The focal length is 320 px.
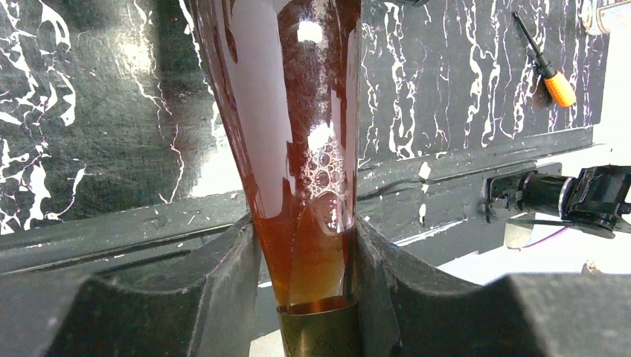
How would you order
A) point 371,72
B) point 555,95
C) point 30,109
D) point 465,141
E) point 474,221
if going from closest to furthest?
1. point 30,109
2. point 371,72
3. point 465,141
4. point 474,221
5. point 555,95

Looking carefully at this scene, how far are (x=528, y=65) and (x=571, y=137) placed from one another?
0.654ft

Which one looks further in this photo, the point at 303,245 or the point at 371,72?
the point at 371,72

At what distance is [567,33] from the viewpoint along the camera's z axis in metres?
0.512

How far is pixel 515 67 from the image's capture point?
1.521 feet

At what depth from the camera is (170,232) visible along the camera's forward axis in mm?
284

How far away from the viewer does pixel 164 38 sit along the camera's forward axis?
247mm

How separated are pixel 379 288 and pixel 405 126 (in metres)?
0.322

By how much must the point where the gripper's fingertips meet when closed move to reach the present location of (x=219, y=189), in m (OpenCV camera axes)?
(-0.077, -0.011, 0.136)

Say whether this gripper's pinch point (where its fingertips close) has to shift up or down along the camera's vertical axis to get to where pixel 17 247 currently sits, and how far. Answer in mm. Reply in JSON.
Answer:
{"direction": "down", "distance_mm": 31}

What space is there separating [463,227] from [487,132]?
0.139 meters

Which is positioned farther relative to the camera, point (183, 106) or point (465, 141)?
point (465, 141)

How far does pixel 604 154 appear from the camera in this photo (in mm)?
640

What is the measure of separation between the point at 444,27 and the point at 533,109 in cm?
23.3

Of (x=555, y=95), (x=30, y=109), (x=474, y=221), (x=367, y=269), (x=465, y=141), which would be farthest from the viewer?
(x=555, y=95)

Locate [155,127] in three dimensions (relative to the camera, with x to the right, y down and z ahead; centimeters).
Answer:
(-12.2, -4.3, 25.4)

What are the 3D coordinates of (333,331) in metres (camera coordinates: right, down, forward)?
(0.009, 0.057, 0.121)

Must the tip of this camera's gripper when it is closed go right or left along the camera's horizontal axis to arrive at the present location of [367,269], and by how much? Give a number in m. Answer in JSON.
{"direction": "right", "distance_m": 0.020}

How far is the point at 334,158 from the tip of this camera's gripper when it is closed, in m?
0.045

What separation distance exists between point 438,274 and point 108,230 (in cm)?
27.0

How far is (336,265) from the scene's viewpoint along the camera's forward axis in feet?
0.399

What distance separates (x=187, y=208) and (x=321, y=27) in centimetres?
22.5

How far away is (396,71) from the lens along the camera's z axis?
1.178 ft

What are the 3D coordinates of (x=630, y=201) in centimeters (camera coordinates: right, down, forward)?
(38.5, 2.4, 38.2)

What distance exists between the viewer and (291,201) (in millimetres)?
115

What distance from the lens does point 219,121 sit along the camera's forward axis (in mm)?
277

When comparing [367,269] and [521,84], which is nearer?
[367,269]
